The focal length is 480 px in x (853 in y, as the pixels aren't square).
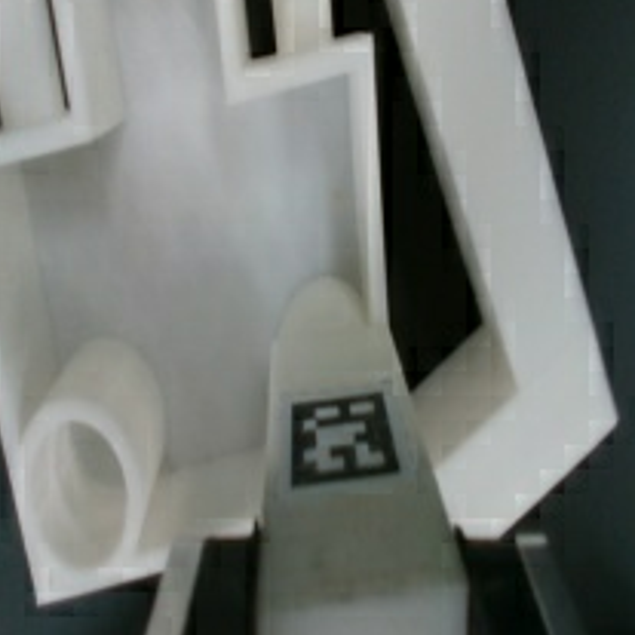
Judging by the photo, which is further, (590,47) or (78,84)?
(590,47)

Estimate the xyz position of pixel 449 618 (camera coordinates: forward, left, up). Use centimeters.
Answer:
(6.7, -1.8, -2.3)

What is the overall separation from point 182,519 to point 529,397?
10.0cm

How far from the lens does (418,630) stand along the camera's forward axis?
0.067 m

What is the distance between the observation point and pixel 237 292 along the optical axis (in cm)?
15.2

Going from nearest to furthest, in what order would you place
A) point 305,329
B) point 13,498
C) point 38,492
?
point 305,329
point 38,492
point 13,498

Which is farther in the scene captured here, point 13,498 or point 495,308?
point 13,498

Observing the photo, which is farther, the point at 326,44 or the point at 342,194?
the point at 342,194

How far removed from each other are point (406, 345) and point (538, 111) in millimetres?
55

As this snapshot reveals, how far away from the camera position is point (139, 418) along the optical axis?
0.474 feet

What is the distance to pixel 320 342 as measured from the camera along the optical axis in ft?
0.344

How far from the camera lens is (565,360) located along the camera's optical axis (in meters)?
0.127

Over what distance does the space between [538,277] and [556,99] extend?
0.127ft

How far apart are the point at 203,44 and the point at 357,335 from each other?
0.070m

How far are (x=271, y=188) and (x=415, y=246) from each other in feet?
0.149

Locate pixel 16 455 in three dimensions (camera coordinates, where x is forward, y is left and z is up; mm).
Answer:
(131, 81, -21)

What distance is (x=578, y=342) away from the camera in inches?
4.97

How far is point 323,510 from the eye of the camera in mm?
76

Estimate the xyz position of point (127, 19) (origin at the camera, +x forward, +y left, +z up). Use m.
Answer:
(0.136, 0.053, 0.047)

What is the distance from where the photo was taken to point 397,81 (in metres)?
0.141

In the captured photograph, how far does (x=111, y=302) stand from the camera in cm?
15.2

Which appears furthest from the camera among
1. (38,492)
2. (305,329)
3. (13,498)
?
(13,498)

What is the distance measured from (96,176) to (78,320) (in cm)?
2.7
